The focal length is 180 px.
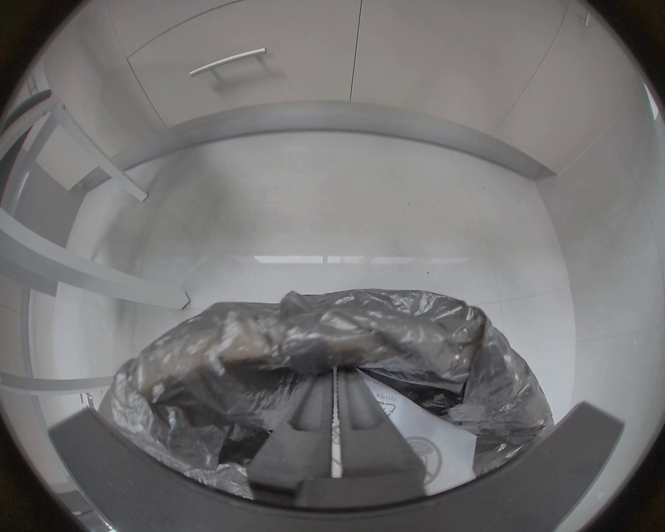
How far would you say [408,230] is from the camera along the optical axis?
333 mm

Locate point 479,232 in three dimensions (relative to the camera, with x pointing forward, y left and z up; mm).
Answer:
(344, -347, 80)

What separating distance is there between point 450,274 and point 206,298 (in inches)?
18.08

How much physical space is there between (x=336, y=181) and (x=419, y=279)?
257mm

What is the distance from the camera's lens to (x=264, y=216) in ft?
1.081

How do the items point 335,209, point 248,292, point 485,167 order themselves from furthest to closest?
point 485,167 > point 335,209 > point 248,292

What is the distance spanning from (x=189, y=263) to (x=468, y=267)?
563 mm

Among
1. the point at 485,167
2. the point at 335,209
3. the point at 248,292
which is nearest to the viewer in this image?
the point at 248,292

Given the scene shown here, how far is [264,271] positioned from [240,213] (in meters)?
0.137

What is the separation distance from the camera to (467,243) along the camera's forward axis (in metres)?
0.333

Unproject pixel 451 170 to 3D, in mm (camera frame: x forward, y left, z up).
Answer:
(394, -325, 258)

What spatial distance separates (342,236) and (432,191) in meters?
0.250

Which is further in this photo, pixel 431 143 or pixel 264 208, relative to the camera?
pixel 431 143

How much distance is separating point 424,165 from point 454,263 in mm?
261

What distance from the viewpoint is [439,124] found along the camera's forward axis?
0.356 meters

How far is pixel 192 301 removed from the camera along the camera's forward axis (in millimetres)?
277

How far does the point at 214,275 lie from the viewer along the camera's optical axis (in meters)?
0.293

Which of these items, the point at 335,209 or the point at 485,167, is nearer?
the point at 335,209

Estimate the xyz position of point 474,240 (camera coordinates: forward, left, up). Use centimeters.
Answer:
(33.6, -32.3, 5.9)

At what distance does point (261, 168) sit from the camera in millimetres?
364

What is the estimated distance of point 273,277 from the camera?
11.68 inches

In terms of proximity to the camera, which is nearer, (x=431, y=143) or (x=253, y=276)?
(x=253, y=276)

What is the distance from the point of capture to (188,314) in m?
0.271
